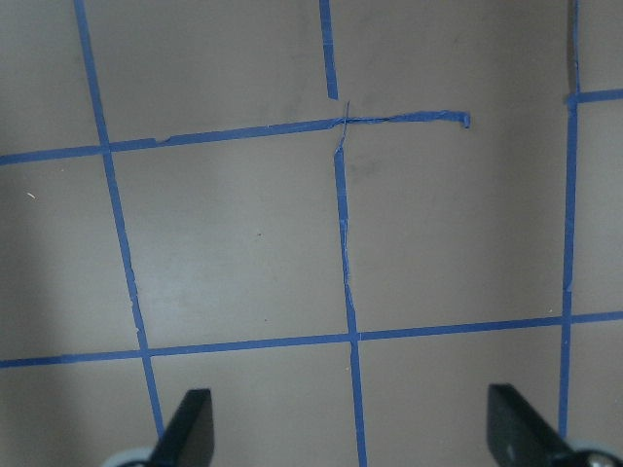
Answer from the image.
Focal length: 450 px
the spot at pixel <109, 360> vs the spot at pixel <402, 141> farther - the spot at pixel <109, 360>
the spot at pixel <566, 368> camera depth - 51.4 cm
the spot at pixel <420, 379> z-depth - 52.4 cm
the spot at pixel <18, 292> depth estimate - 51.6 cm
viewer distance to the spot at pixel <466, 116> - 45.3 cm
the spot at pixel <472, 221> distance from viewpoint - 47.9 cm
